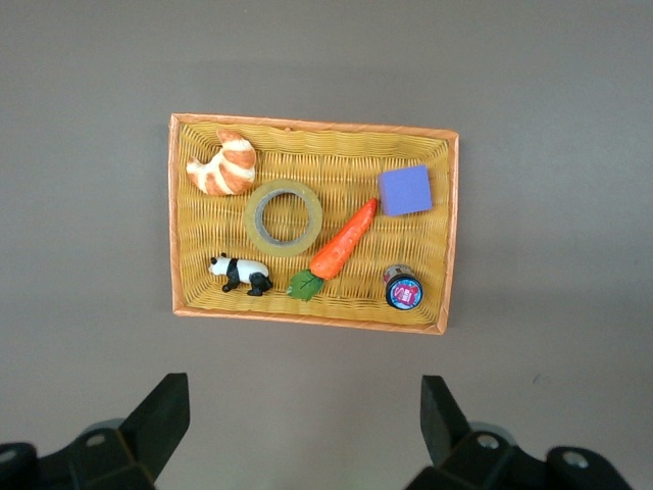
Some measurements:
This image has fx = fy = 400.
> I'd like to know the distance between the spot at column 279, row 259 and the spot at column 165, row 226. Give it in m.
About 0.185 m, straight-line.
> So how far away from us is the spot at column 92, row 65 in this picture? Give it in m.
Maybe 0.590 m.
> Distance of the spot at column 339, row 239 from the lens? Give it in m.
0.576 m or so.
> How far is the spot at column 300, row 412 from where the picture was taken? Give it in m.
Looks like 0.647 m.
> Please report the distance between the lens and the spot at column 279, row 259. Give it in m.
Estimated at 0.619 m.
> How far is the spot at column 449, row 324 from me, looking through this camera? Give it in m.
0.624 m or so.
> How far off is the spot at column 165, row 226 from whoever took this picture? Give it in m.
0.618 m from the camera.
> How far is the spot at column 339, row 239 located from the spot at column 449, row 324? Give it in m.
Best guess: 0.225 m.
